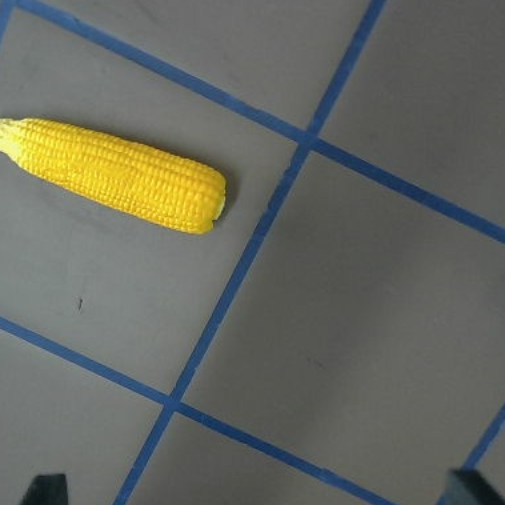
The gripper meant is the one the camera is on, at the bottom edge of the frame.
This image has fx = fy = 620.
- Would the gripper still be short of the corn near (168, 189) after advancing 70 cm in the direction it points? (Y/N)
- N
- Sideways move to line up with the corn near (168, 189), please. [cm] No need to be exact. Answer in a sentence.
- Lining my fingers up with the corn near (168, 189) takes a sideways move of 4 cm left.
